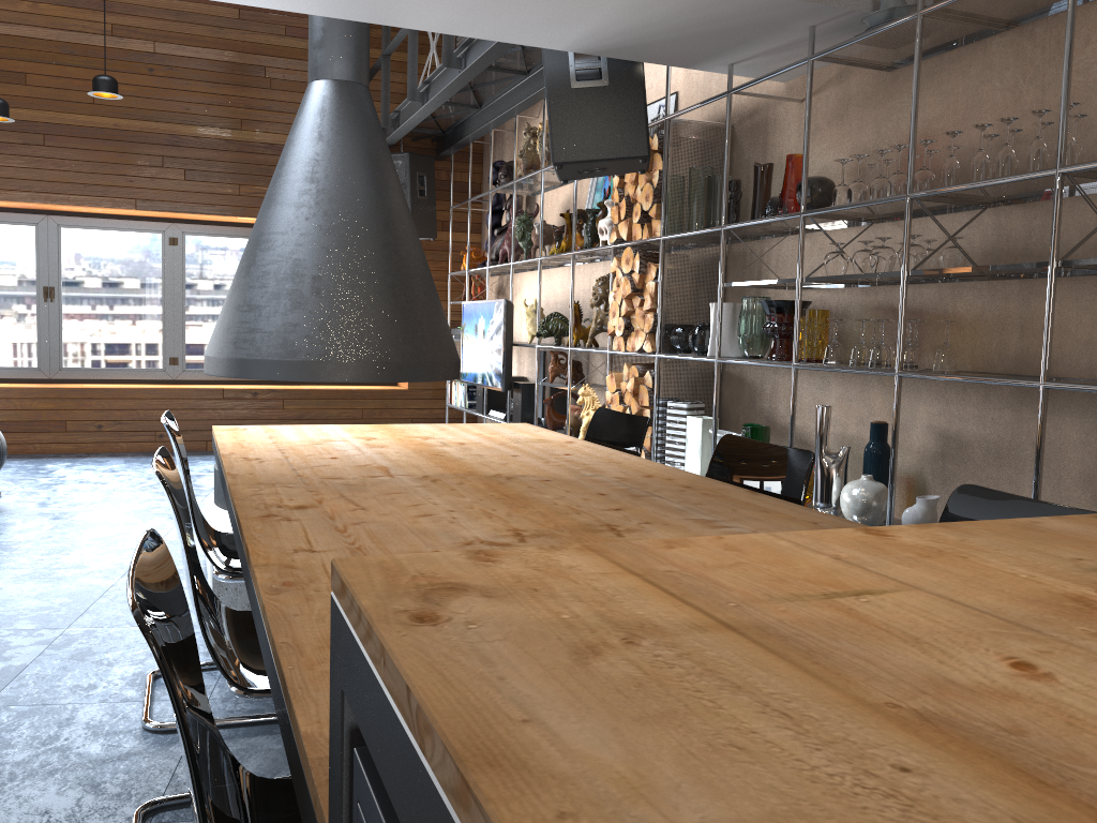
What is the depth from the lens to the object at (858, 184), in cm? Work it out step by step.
Edges: (859, 154), (860, 201)
True size across the view ≈ 17.0 cm
Size in the image = √((860 - 859)² + (201 - 154)²) = 47 px
Focal length ≈ 950 px
Depth = focal length × true size / size in the image = 950 × 17.0 / 47 = 343.6 cm
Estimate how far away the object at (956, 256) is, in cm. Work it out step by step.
Edges: (956, 237), (956, 271)
True size across the view ≈ 11.7 cm
Size in the image = 271 - 237 = 34 px
Depth = focal length × true size / size in the image = 950 × 11.7 / 34 = 326.9 cm
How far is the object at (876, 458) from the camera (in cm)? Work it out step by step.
Edges: (880, 421), (876, 481)
True size across the view ≈ 22.7 cm
Size in the image = √((880 - 876)² + (481 - 421)²) = 60 px
Depth = focal length × true size / size in the image = 950 × 22.7 / 60 = 359.4 cm
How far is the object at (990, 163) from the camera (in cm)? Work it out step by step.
Edges: (991, 133), (991, 197)
True size across the view ≈ 20.3 cm
Size in the image = 197 - 133 = 64 px
Depth = focal length × true size / size in the image = 950 × 20.3 / 64 = 301.3 cm
